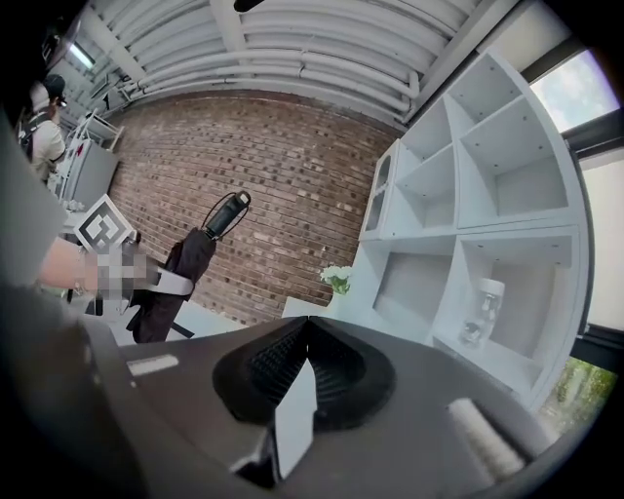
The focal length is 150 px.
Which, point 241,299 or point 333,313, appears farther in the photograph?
point 241,299

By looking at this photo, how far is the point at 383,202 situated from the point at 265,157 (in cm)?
91.5

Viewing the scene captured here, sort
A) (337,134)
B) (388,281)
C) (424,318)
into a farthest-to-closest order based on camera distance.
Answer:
1. (337,134)
2. (388,281)
3. (424,318)

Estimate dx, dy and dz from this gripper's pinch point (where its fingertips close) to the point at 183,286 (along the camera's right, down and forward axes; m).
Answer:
(-0.184, 0.009, 0.069)

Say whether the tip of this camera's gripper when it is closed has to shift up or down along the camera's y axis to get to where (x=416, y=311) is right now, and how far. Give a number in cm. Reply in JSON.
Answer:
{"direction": "down", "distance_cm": 29.3}

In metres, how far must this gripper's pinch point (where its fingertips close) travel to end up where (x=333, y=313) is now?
0.565

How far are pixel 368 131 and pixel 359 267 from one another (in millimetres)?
1188

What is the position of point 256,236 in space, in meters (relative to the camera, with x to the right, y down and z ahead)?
(-0.392, -0.060, 1.021)

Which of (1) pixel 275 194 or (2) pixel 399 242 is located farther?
(1) pixel 275 194

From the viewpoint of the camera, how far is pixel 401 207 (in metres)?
0.673

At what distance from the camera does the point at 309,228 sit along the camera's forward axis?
104.7 centimetres

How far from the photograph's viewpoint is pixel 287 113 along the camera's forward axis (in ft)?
3.362

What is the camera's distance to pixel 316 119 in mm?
1043

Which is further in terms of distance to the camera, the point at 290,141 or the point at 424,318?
the point at 290,141

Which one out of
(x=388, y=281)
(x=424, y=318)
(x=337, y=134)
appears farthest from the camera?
(x=337, y=134)

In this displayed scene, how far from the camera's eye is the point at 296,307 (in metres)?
0.809

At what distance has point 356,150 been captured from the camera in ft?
3.501

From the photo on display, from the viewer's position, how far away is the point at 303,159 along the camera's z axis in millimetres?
1039

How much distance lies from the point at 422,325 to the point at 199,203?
1650mm

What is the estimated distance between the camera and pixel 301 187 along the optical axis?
1041mm

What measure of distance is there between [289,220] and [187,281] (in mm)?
885

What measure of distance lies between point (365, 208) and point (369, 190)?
15.0cm

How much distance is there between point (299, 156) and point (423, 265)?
3.651ft

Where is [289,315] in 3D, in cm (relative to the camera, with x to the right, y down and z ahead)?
(-11.2, 35.4, 69.3)

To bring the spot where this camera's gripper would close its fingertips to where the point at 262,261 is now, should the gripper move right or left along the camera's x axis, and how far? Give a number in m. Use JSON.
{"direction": "left", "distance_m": 0.343}

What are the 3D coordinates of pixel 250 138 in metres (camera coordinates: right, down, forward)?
(-0.504, -0.870, 1.006)

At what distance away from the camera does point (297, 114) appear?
40.62 inches
